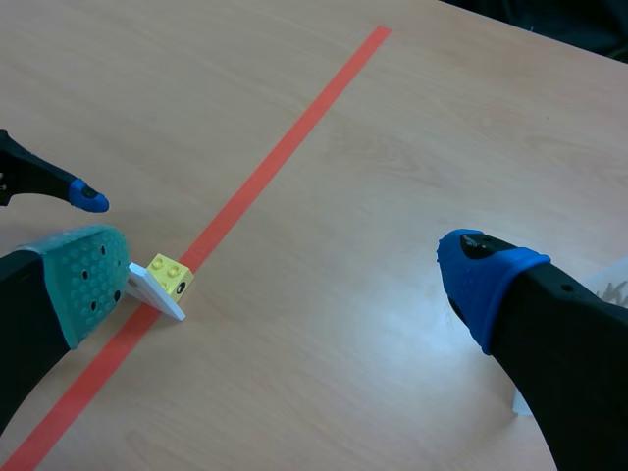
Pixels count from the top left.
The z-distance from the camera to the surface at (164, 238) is 35.2 centimetres.
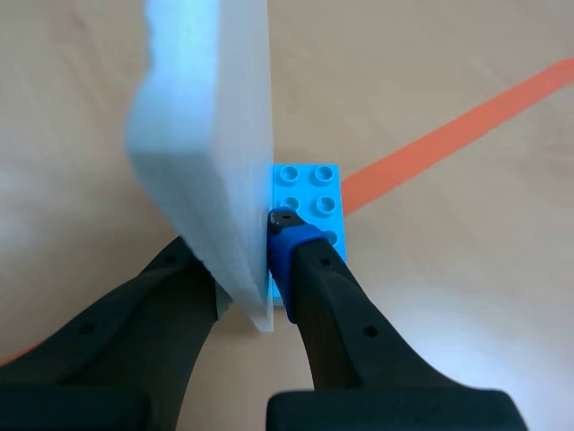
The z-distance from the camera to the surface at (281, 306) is 17.8 centimetres.
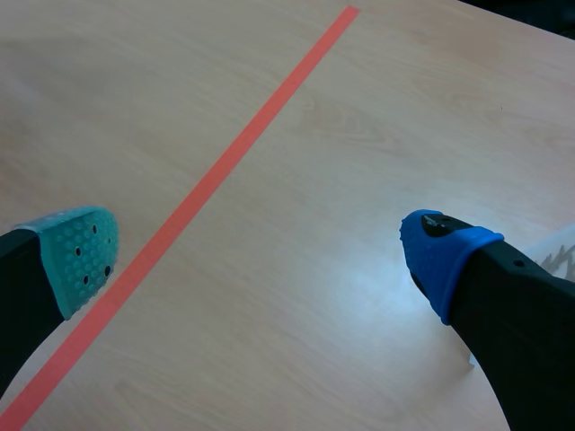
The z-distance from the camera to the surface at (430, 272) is 9.5 centimetres.
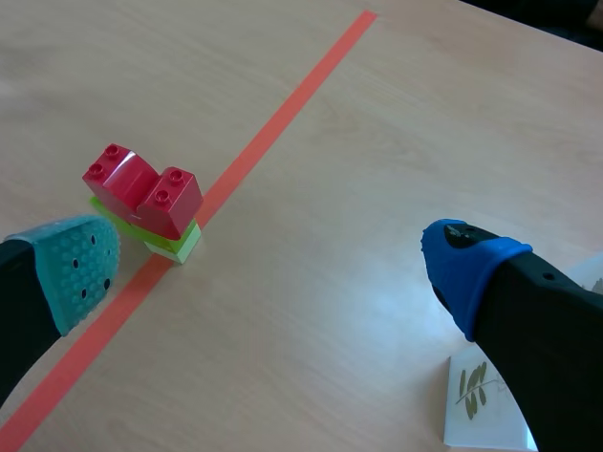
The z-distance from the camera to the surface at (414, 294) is 31.4 centimetres.
